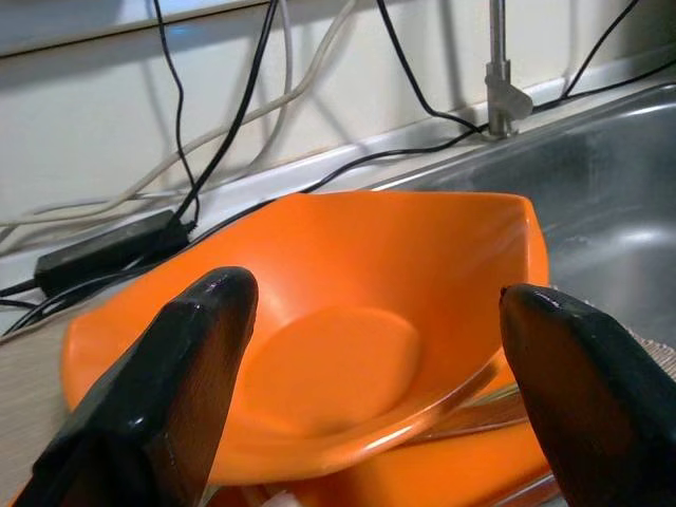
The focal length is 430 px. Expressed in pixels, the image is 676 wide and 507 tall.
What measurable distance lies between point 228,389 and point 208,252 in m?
0.175

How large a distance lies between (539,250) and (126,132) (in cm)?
40.6

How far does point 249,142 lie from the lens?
1.568 ft

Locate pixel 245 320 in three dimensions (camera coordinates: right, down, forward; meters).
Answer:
(-0.022, 0.015, 0.098)

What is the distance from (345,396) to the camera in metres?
0.198

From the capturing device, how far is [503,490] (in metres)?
0.137

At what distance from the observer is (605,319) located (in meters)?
0.073

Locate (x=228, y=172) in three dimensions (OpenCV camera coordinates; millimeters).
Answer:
(-127, -93, 481)

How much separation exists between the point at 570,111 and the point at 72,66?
23.54 inches

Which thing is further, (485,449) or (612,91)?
(612,91)

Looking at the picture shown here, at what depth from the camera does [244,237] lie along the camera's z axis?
0.265m

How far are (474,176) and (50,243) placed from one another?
0.453 metres

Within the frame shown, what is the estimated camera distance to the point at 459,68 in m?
0.552

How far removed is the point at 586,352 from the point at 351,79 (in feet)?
1.600

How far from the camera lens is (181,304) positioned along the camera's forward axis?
7.6 cm

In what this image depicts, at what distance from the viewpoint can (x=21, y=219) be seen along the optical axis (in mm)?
397

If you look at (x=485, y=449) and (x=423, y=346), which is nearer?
(x=485, y=449)

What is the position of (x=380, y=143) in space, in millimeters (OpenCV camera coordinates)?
(49, -140, 534)

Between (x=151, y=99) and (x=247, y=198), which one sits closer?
(x=151, y=99)

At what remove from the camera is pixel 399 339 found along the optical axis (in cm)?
22.2

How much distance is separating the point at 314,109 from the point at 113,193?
23.7cm

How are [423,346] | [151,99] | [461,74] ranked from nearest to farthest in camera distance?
1. [423,346]
2. [151,99]
3. [461,74]

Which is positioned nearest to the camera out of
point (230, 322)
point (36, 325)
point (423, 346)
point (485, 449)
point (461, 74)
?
point (230, 322)
